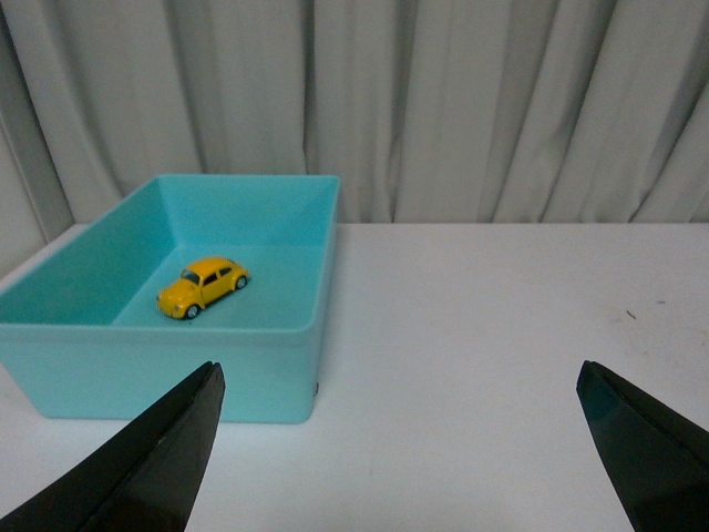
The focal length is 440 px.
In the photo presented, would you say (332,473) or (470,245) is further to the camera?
(470,245)

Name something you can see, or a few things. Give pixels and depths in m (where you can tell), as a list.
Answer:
- yellow beetle toy (202,286): 0.471 m
- turquoise bin (316,278)

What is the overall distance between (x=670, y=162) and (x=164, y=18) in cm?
68.3

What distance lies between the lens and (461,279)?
1.939ft

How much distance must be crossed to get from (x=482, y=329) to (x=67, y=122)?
57.7 centimetres

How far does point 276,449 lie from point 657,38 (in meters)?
0.615

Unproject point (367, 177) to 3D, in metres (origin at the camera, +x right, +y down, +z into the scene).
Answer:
(0.018, -0.131, 0.614)

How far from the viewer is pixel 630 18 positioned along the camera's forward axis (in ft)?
1.663

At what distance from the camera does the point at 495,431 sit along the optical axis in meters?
0.385

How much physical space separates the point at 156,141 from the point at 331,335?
341 mm

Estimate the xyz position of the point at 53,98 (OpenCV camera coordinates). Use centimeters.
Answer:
(-37.2, -21.6, 54.3)

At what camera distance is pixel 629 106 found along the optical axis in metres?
0.560

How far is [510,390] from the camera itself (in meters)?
0.427

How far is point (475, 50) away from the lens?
524mm

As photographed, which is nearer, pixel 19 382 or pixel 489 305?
pixel 19 382

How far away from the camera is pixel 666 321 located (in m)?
0.510

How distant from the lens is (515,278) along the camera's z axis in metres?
0.595

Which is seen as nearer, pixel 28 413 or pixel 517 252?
pixel 28 413
